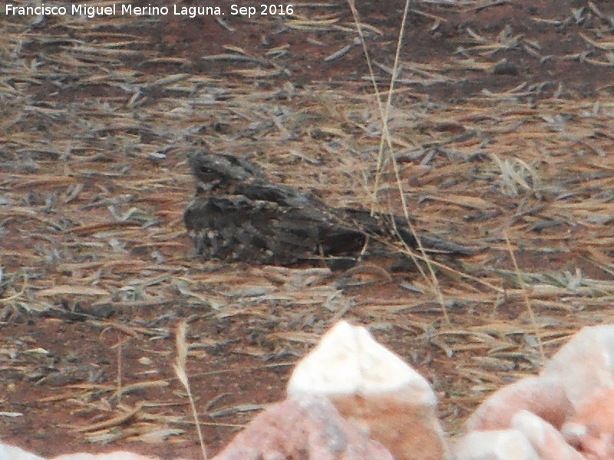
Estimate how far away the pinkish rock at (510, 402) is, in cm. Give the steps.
Edges: (471, 414), (573, 409)
True span ≈ 7.9 cm
Span in pixels = √((573 - 471)² + (414 - 409)²) = 102 px
Focal length ≈ 10130 px
Depth = focal length · true span / span in pixels = 10130 · 7.9 / 102 = 784.6 cm
